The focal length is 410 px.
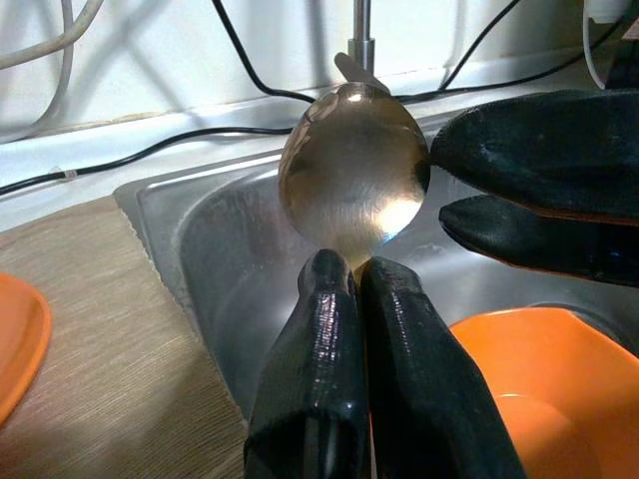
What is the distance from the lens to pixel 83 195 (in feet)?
1.157

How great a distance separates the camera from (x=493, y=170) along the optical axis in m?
0.088

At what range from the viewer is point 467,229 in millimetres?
115

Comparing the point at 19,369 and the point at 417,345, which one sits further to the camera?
the point at 19,369

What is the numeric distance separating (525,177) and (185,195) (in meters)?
0.303

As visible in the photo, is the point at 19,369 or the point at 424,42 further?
the point at 424,42

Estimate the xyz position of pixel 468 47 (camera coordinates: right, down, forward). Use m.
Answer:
(0.202, -0.267, 0.554)

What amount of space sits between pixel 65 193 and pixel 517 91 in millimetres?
562

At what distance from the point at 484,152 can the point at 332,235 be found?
4.5 cm

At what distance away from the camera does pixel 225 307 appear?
1.176ft

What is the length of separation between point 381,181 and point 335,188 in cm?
1.3

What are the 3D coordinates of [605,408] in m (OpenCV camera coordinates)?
(0.226, 0.135, 0.320)

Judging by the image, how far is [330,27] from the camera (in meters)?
0.454

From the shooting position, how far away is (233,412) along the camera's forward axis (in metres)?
0.153

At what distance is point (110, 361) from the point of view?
0.177 metres

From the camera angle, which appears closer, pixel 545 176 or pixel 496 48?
pixel 545 176

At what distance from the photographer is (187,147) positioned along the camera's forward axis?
42.5 centimetres
